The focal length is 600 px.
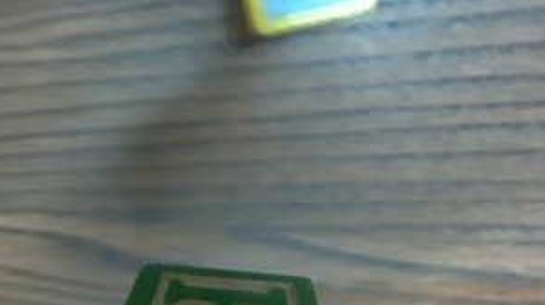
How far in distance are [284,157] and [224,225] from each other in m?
0.029

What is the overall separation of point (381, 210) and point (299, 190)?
0.085ft

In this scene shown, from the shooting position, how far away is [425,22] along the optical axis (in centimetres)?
17.8

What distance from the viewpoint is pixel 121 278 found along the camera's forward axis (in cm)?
18.9

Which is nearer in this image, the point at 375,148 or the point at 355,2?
the point at 355,2

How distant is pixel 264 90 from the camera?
180 millimetres

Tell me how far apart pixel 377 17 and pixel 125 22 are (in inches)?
2.90

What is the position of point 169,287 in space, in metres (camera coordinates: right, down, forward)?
(-0.016, 0.021, 0.090)

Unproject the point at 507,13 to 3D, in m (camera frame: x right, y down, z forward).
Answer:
(0.065, -0.039, 0.179)

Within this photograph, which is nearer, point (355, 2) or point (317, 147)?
point (355, 2)

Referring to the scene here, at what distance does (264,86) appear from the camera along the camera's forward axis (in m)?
0.180

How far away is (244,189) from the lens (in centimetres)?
18.5

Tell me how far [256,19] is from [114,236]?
0.085 meters

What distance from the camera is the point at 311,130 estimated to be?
0.182m

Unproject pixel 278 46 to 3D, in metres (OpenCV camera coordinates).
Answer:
(0.001, -0.031, 0.178)

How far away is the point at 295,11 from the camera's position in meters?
0.148

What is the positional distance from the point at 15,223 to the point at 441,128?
0.448ft

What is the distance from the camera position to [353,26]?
0.178 meters

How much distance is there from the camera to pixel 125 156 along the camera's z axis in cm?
18.2
